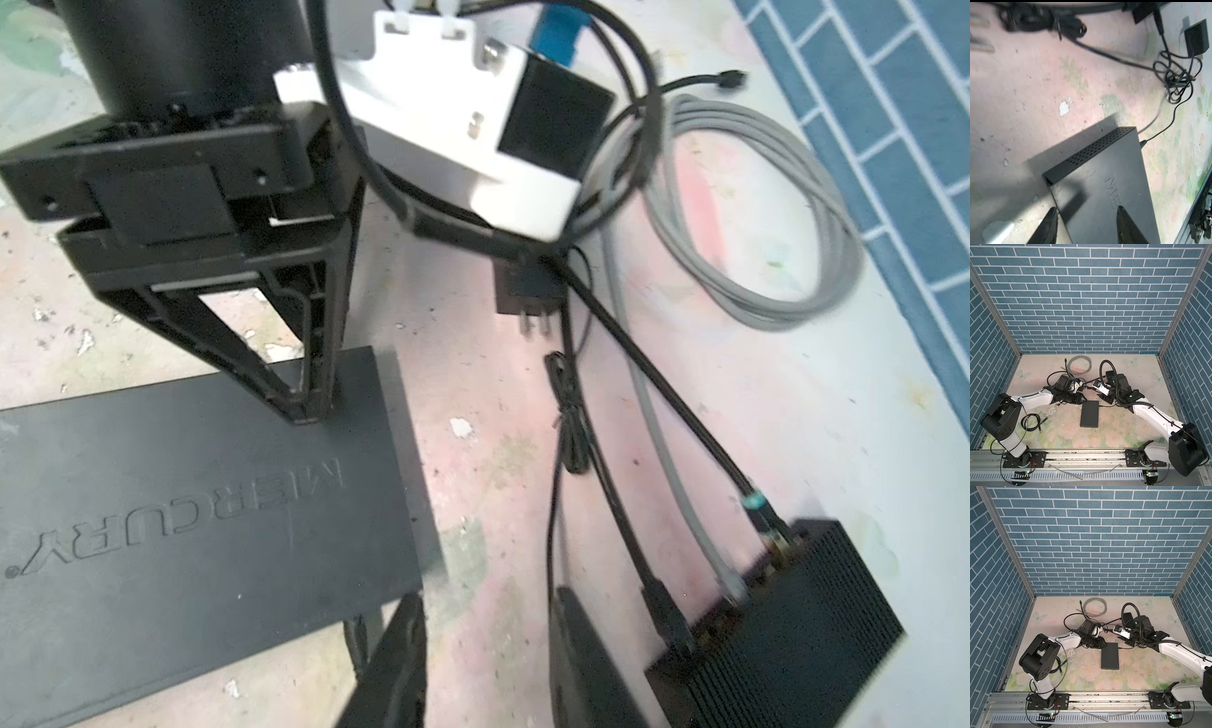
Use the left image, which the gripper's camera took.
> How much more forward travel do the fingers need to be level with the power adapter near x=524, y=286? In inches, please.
approximately 7.0 in
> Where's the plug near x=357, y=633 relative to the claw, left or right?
left
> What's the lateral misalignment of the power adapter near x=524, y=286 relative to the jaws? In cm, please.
right 2.6 cm
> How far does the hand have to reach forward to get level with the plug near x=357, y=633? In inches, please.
approximately 2.5 in
